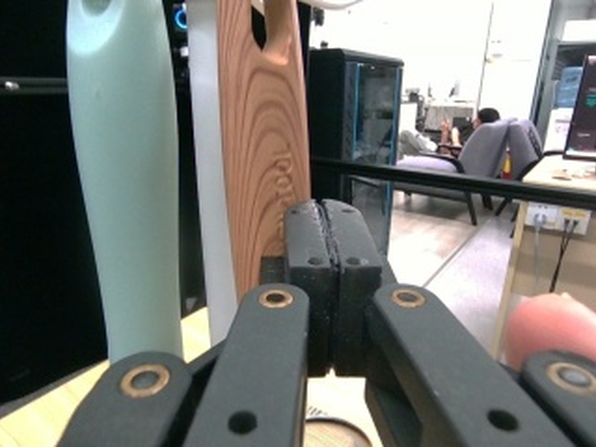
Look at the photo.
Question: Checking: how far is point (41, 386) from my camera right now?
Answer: Roughly 1165 millimeters.

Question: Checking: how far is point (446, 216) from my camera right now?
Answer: Roughly 3300 millimeters.

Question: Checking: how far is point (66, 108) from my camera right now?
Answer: Roughly 1052 millimeters.

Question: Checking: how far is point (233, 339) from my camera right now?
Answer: Roughly 62 millimeters.

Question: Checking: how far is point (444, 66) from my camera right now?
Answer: Roughly 4422 millimeters.

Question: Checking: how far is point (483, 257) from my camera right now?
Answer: Roughly 2534 millimeters.

